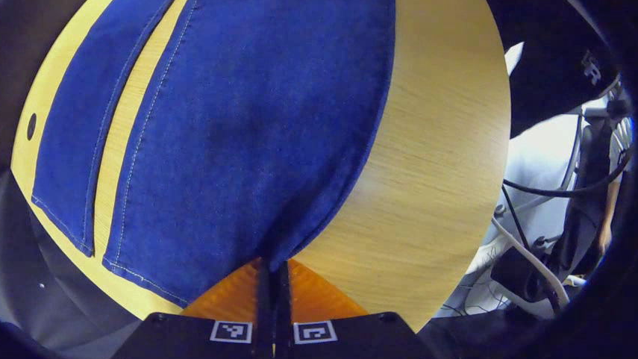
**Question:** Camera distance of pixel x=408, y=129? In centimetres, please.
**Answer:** 13.8 cm

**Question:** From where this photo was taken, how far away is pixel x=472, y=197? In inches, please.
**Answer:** 5.4 in

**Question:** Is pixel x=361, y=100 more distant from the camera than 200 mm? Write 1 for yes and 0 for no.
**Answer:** 0

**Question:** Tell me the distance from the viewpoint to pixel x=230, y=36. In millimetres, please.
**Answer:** 137 mm

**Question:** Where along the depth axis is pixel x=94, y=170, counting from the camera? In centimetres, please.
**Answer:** 14.7 cm

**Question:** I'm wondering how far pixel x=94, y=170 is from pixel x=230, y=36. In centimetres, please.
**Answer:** 18.5 cm

